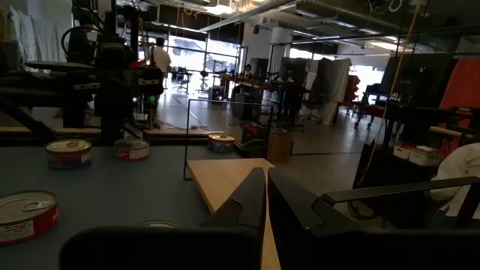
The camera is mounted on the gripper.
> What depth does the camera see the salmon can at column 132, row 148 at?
Approx. 0.607 meters.
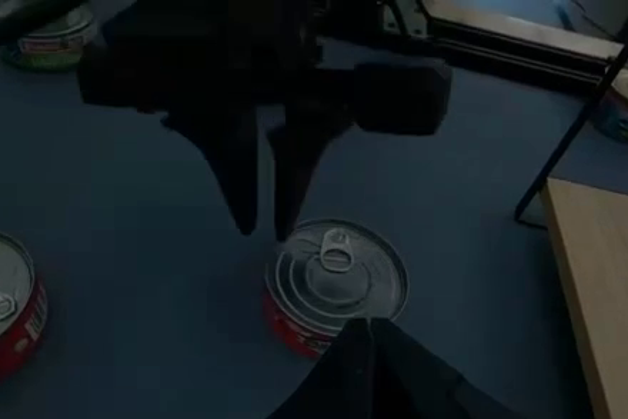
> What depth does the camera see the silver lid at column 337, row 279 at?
Approx. 0.272 meters.
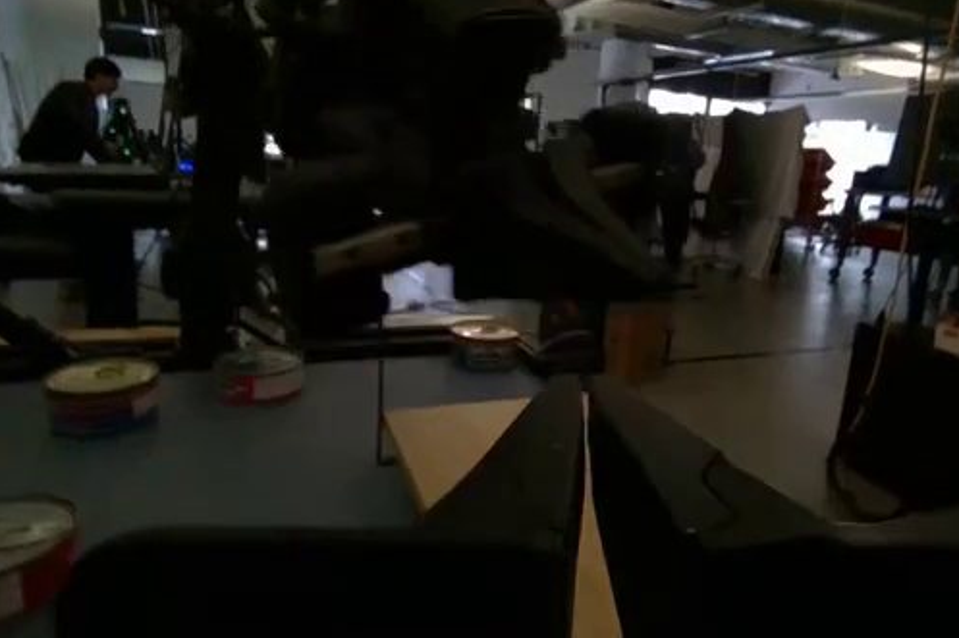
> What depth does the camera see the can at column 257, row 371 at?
Approx. 0.622 meters.
